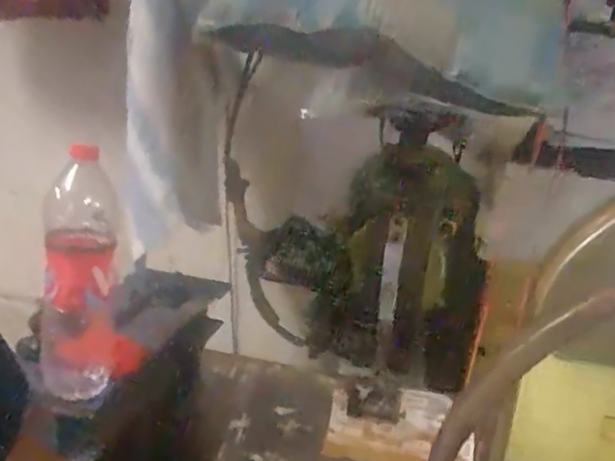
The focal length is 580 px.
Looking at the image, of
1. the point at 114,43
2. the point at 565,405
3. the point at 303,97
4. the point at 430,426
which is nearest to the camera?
the point at 565,405

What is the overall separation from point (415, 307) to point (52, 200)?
0.536 meters

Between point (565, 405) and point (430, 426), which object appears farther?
point (430, 426)

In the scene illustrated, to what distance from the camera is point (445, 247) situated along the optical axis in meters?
0.878

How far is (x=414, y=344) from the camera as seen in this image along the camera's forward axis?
35.73 inches

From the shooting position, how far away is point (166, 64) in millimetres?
1153

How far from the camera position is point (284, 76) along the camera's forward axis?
985 millimetres

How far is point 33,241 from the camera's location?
69.1cm

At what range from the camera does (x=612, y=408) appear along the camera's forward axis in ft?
1.880

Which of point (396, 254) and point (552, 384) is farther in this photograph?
point (396, 254)

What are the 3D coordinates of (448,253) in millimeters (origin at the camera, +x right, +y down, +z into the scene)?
(213, 35, 884)

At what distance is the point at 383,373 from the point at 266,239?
282 millimetres

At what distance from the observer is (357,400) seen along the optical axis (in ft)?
2.999

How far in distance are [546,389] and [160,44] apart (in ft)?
3.026

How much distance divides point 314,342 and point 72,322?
1.236 feet

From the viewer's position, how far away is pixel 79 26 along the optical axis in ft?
4.022

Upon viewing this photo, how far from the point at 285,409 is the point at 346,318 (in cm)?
16.9

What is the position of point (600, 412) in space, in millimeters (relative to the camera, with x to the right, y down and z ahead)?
(289, 179, 575)

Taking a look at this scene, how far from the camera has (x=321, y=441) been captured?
88.6cm

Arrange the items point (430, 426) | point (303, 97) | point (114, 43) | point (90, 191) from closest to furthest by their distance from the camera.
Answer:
point (90, 191) < point (430, 426) < point (303, 97) < point (114, 43)

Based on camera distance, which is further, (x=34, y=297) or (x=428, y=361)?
(x=428, y=361)

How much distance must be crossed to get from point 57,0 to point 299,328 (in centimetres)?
88.0

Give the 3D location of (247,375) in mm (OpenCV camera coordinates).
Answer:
(-96, 232, 932)
